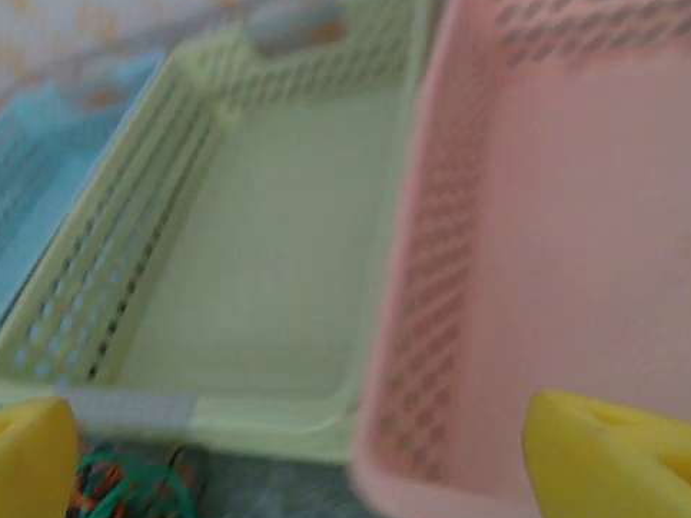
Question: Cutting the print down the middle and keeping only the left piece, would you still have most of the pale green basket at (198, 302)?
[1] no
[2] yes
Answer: [2] yes

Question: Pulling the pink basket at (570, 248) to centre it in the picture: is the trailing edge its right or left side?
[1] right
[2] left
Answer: [1] right

